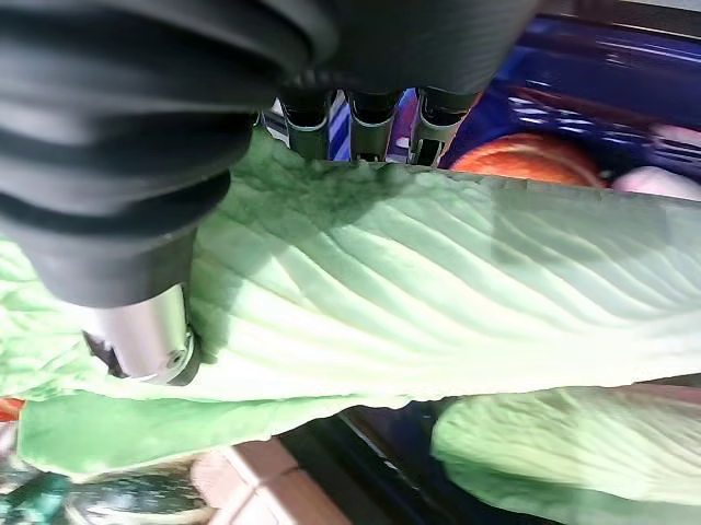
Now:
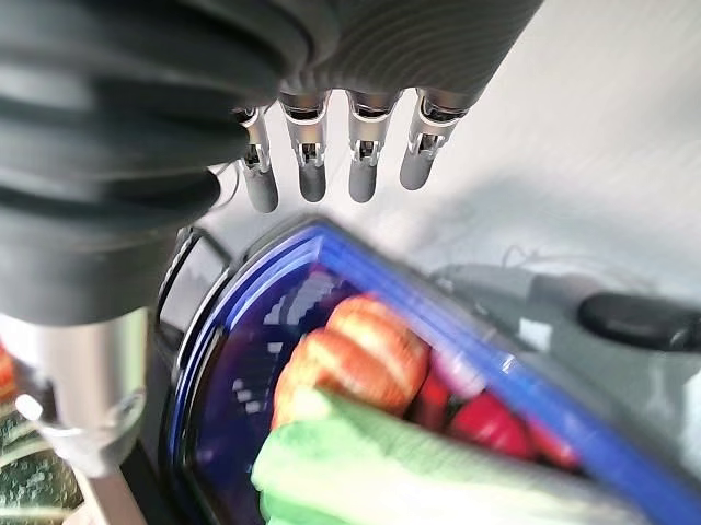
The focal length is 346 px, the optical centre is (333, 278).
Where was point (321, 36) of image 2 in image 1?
on the gripper
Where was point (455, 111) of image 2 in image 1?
on the gripper
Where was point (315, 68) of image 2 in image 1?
on the gripper
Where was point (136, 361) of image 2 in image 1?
on the gripper
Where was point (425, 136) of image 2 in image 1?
on the gripper
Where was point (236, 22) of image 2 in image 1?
on the gripper
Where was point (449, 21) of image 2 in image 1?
on the gripper
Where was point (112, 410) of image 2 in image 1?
on the gripper
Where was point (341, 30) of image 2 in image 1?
on the gripper
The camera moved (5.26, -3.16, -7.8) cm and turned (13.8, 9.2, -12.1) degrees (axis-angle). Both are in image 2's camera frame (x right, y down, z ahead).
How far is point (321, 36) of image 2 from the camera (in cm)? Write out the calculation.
In image 1: it moves with the camera, so can't triangulate
Estimated depth ~ 6.0 cm
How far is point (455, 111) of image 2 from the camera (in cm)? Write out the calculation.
In image 1: it moves with the camera, so can't triangulate
Estimated depth ~ 11.6 cm
